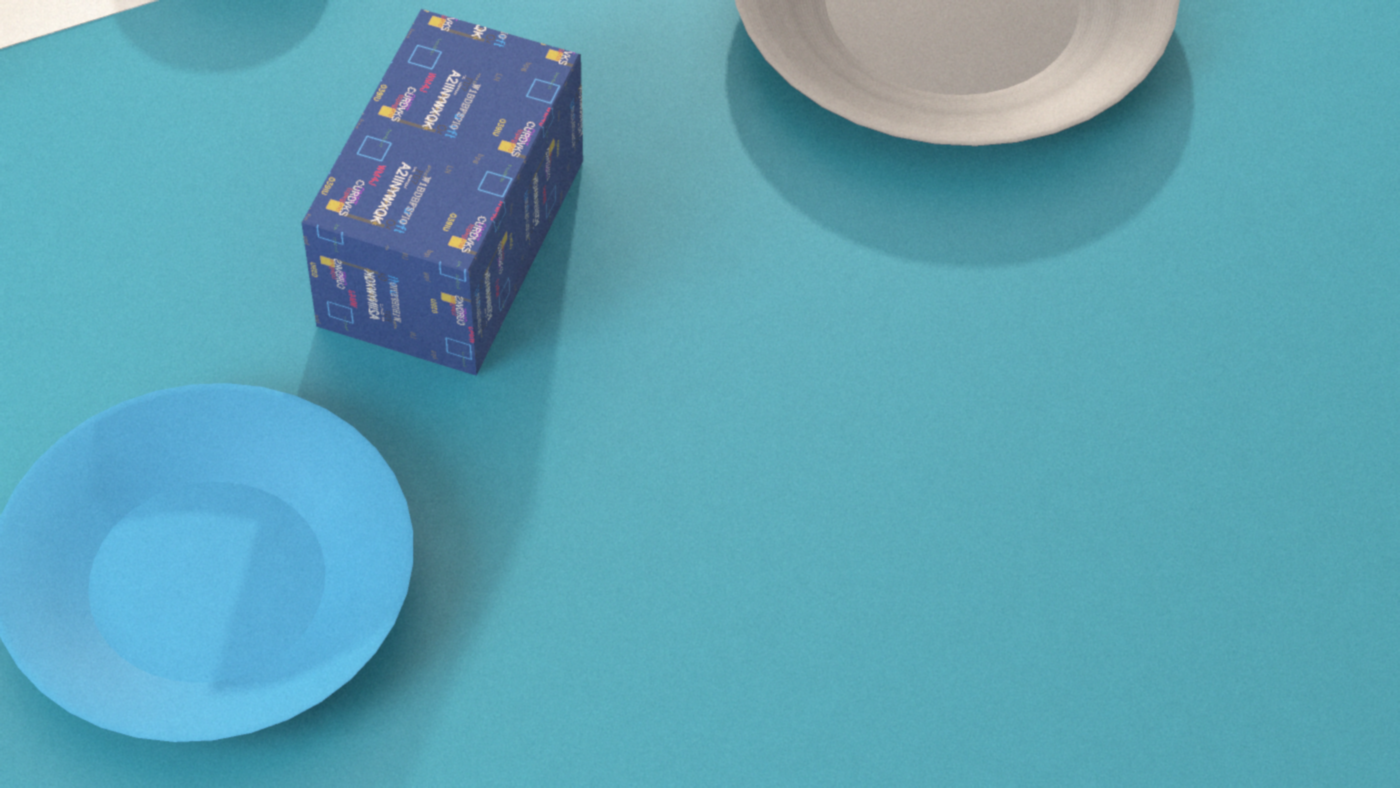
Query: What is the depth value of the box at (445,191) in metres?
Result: 1.25
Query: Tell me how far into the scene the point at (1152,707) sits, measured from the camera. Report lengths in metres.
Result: 1.20
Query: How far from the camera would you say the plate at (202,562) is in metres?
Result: 1.23
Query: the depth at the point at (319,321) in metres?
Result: 1.30
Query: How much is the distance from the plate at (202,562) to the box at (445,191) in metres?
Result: 0.18
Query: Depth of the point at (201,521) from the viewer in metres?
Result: 1.24
